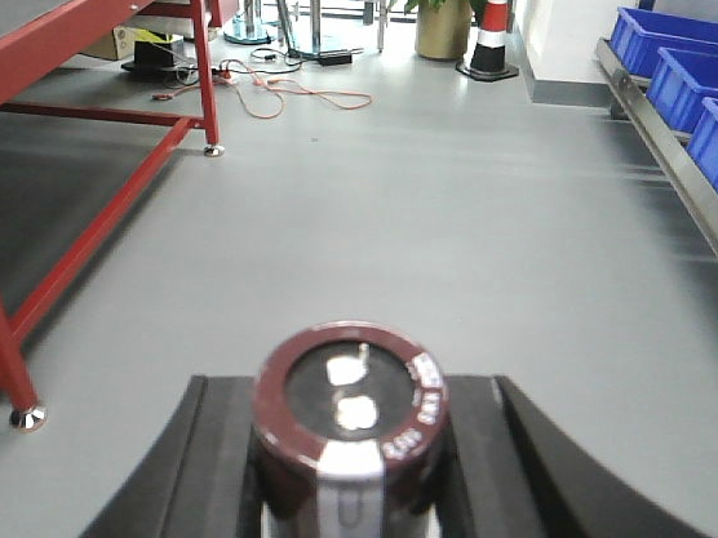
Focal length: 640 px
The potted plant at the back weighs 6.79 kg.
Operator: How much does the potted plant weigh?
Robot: 6.79 kg
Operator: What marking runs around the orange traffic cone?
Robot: A white band
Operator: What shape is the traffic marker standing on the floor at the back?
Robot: A cone
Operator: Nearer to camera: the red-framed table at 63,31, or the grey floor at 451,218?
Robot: The red-framed table
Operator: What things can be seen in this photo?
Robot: Red frame, blue bins, traffic cone, plant pot, cables, grey floor, gripper
